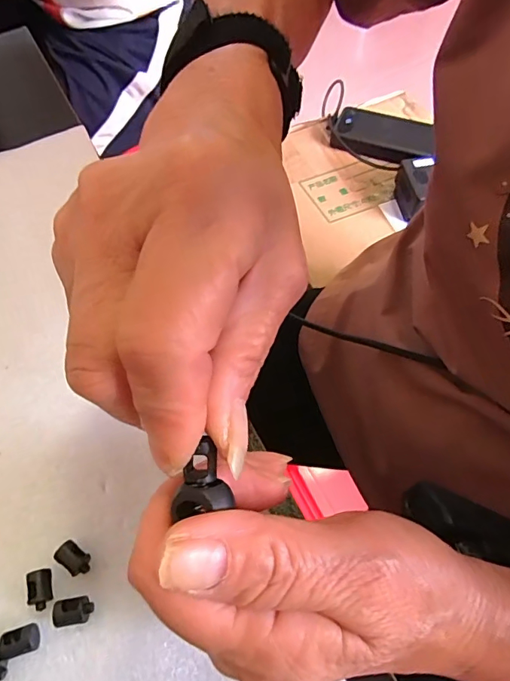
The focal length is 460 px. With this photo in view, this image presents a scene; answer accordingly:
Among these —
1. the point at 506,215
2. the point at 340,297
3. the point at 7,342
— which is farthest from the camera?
the point at 340,297

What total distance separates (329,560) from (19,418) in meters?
0.169

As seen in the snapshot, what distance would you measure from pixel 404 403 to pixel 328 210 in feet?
1.331

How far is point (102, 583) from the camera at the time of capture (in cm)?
18.3

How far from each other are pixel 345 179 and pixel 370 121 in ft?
0.356

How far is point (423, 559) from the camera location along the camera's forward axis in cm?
13.5

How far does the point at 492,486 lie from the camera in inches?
11.33

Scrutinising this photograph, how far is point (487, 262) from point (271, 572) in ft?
0.603

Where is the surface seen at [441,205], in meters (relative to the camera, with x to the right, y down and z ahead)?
(0.096, -0.069, 0.245)

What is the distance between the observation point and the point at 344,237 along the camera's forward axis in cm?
62.8

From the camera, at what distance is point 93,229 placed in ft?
0.365

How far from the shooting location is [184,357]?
10.3 cm

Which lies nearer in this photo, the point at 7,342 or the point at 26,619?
the point at 26,619

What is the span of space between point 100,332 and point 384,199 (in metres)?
0.639

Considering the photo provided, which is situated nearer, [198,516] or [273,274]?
[198,516]

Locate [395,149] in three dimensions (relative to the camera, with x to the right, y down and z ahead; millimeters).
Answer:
(205, -280, 698)

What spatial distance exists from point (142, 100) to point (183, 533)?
0.823 meters

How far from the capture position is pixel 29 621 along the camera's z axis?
0.570 ft

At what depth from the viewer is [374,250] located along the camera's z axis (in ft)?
1.516

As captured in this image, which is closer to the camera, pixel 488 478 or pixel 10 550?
pixel 10 550

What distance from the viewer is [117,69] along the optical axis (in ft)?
2.404

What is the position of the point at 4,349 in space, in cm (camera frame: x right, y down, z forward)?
(-13.5, 0.5, 24.2)

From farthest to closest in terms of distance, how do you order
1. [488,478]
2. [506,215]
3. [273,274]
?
[488,478], [506,215], [273,274]
